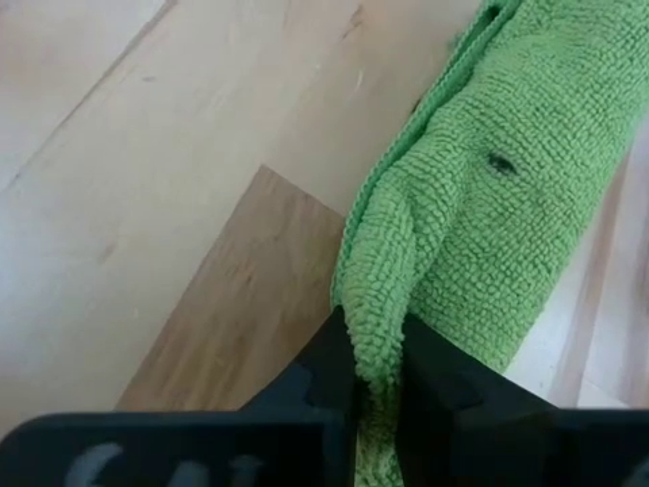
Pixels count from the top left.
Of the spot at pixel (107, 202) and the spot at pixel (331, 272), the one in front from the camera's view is the spot at pixel (107, 202).
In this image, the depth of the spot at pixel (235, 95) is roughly 12.4 cm.
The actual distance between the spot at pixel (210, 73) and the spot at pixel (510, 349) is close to 11.5 cm.
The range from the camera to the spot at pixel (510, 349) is 12.4 cm.
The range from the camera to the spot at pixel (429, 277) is 11.8 cm.
